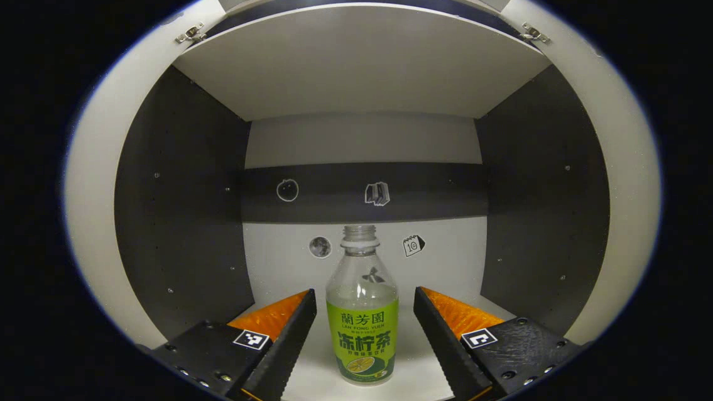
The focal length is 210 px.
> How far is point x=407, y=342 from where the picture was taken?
It's roughly 22 centimeters from the lens.
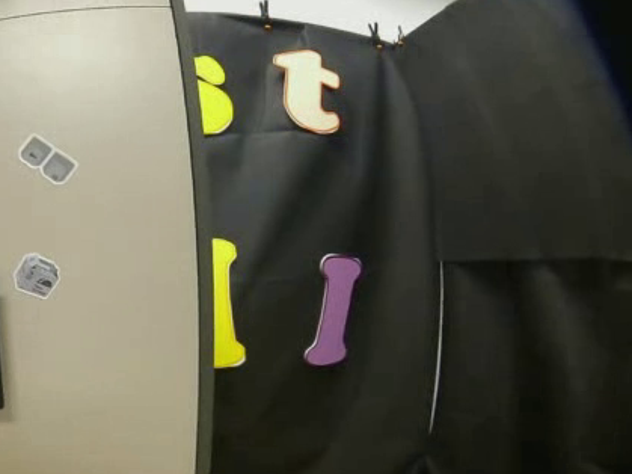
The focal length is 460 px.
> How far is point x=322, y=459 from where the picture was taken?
It's roughly 107 centimeters from the lens.
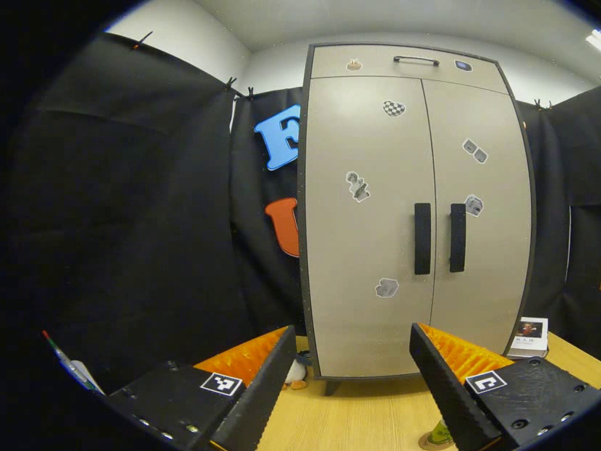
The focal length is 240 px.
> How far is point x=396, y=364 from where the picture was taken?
It's roughly 41 centimeters from the lens.
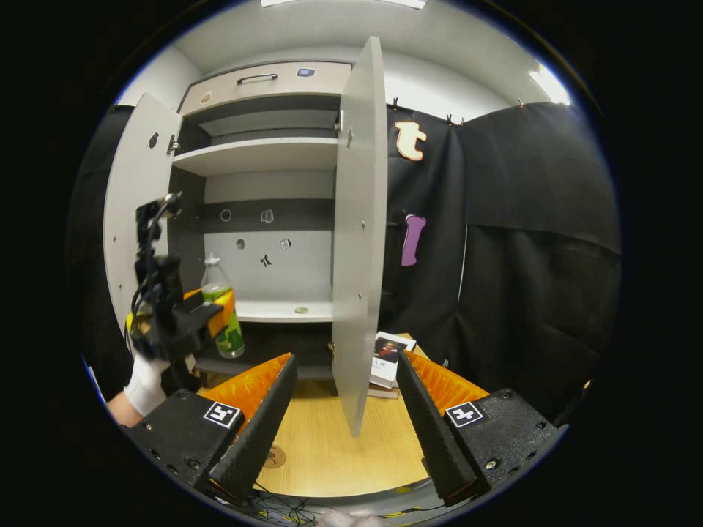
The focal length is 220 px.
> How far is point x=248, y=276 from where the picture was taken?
It's roughly 73 centimeters from the lens.
